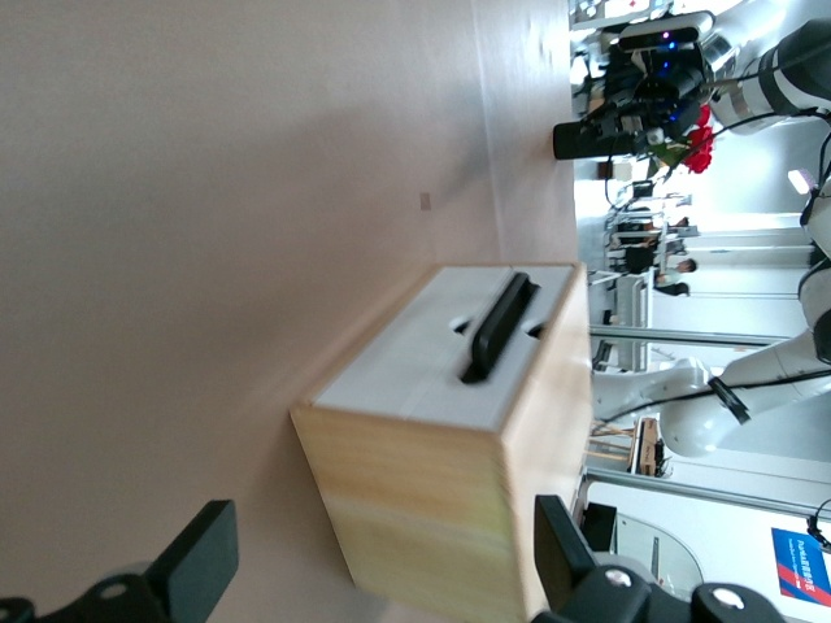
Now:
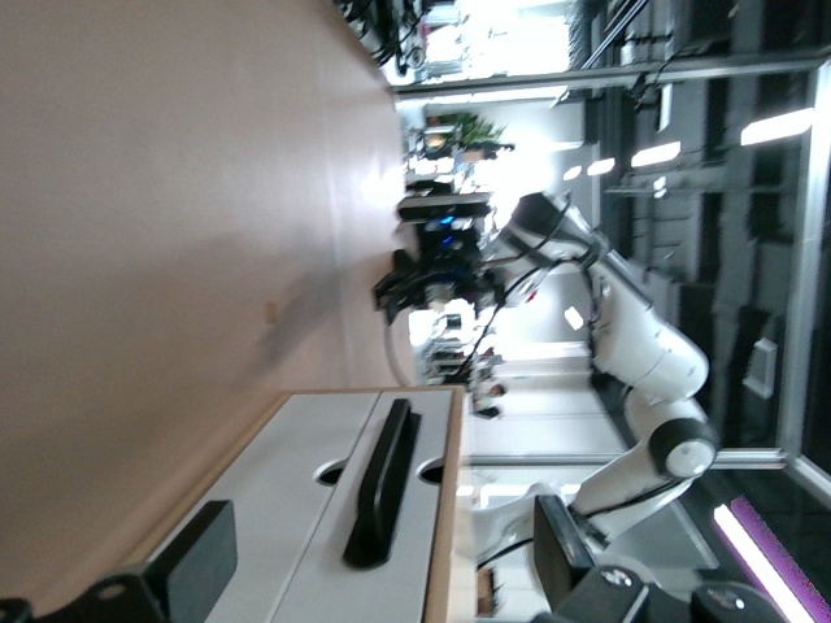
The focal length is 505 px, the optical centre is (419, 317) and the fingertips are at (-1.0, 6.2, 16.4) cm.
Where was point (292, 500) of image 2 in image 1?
[434, 341]
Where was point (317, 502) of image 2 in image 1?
[450, 344]
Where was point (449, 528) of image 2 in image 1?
[538, 366]
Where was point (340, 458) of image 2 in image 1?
[470, 315]
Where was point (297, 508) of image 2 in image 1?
[436, 346]
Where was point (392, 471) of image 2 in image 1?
[500, 326]
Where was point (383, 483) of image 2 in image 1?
[491, 332]
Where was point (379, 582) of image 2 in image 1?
[480, 392]
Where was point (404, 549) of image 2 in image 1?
[500, 376]
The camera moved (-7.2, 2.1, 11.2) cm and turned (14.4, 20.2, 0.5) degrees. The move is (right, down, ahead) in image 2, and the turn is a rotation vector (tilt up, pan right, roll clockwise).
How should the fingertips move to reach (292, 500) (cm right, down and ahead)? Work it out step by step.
Same point in image 1: (434, 341)
Lens distortion: small
Corrected for the turn = (434, 341) rotated by (-14.4, -20.2, -0.5) degrees = (246, 480)
Disparity in x = 246 - 292 = -46 px
Pixels from centre = 246 - 419 = -173 px
Depth = (focal length * move right - pixels from centre * move ahead) / disparity = (505 * (-7.2) - (-173) * 11.2) / (-46) = (-3636 - (-1937.6)) / (-46) = -1698.4 / (-46) = 36.9 cm
Right of the camera = (x - centre x) * depth / focal length = (292 - 419) * 36.9 / 505 = -9.3 cm
Down from the camera = (y - centre y) * depth / focal length = (500 - 317) * 36.9 / 505 = 13.4 cm
From the fingertips = (right, down, depth) - fingertips = (-9.3, 13.4, 36.9) - (-1.0, 6.2, 16.4) = (-8.3, 7.2, 20.5) cm
Between the fingers? no
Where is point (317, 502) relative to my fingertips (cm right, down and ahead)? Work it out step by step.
Same point in image 1: (450, 344)
Lens distortion: small
Corrected for the turn = (450, 344) rotated by (-14.4, -20.2, -0.5) degrees = (265, 482)
Disparity in x = 265 - 317 = -52 px
Pixels from centre = 265 - 419 = -154 px
Depth = (focal length * move right - pixels from centre * move ahead) / disparity = (505 * (-7.2) - (-154) * 11.2) / (-52) = (-3636 - (-1724.8)) / (-52) = -1911.2 / (-52) = 36.8 cm
Right of the camera ~ -7.5 cm
Down from the camera ~ 13.7 cm
From the fingertips = (right, down, depth) - fingertips = (-7.5, 13.7, 36.8) - (-1.0, 6.2, 16.4) = (-6.5, 7.5, 20.4) cm
Between the fingers? no
